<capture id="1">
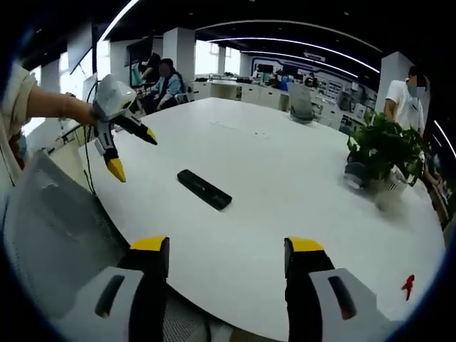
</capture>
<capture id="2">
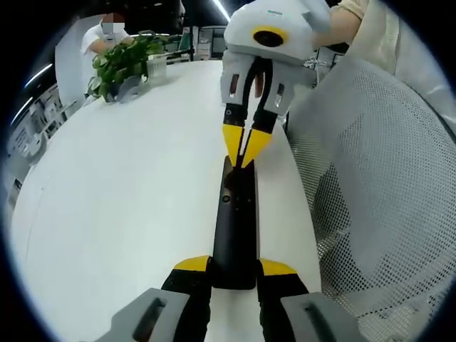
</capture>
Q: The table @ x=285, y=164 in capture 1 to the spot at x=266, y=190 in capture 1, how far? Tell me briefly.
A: They're about 148 millimetres apart.
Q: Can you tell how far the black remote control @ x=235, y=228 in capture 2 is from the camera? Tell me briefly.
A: Depth: 126 millimetres.
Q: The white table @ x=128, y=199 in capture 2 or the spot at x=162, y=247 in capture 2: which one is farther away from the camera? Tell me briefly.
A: The white table @ x=128, y=199 in capture 2 lies farther out.
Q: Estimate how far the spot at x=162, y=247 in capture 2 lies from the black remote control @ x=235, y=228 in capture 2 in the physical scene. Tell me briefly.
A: I'd say 74 millimetres.
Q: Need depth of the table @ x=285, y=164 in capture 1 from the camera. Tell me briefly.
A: I'd say 447 millimetres.
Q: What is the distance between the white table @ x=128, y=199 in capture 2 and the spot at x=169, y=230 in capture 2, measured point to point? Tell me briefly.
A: It's about 73 millimetres.
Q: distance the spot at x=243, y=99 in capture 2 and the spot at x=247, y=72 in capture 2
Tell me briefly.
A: It comes to 31 millimetres.
